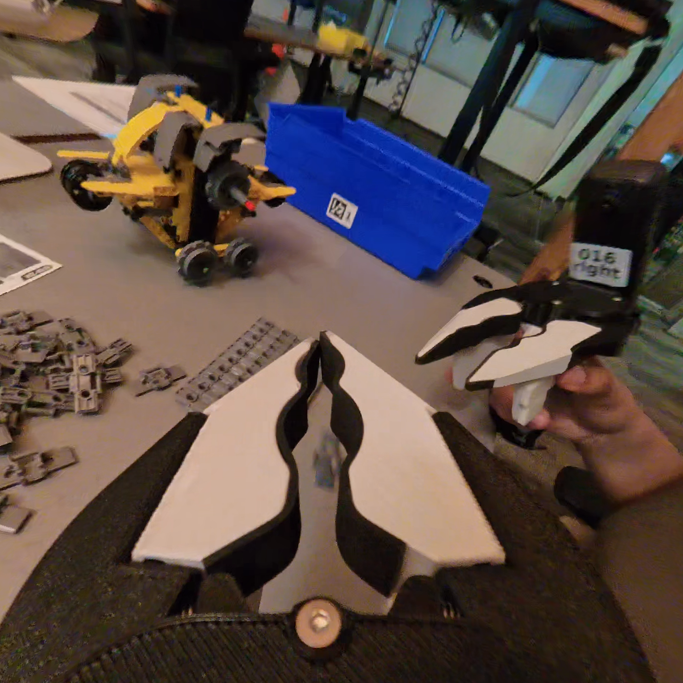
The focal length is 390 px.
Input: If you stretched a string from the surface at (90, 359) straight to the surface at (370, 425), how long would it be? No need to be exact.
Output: roughly 21 cm
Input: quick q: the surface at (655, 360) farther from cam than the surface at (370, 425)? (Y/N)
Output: Y
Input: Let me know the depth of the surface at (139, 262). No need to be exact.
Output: roughly 35 cm
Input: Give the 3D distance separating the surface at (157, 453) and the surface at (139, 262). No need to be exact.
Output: roughly 32 cm
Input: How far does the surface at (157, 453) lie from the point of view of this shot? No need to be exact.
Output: roughly 8 cm
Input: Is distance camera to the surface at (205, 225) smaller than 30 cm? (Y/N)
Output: N
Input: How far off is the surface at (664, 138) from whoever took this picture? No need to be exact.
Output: roughly 225 cm
